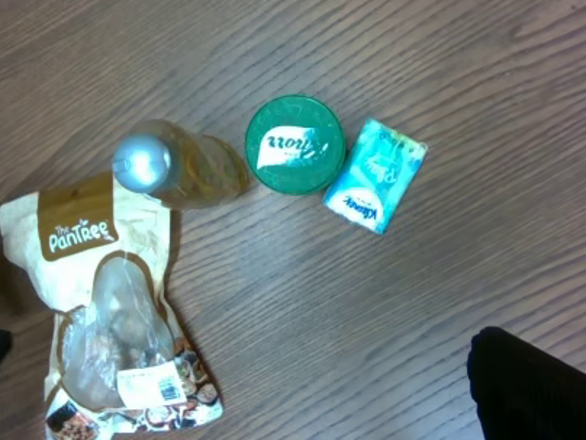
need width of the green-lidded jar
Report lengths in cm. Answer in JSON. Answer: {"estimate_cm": 6.3}
